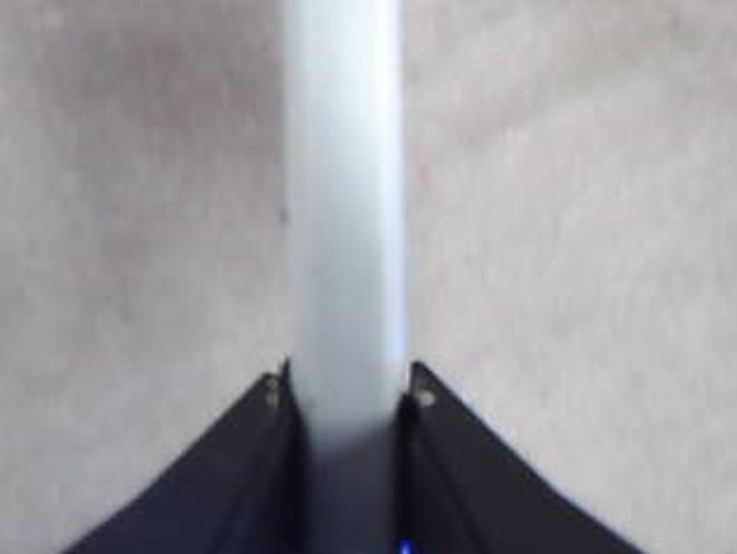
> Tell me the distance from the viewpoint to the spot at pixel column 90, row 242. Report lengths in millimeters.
approx. 307 millimeters
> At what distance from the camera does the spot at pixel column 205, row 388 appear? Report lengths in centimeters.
approx. 30.3 centimeters
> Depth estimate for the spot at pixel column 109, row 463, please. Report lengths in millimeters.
approx. 298 millimeters
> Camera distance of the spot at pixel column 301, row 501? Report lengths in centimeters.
approx. 11.8 centimeters
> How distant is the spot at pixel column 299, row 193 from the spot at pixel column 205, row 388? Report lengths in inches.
approx. 8.0 inches
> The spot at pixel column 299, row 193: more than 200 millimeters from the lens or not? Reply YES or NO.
NO
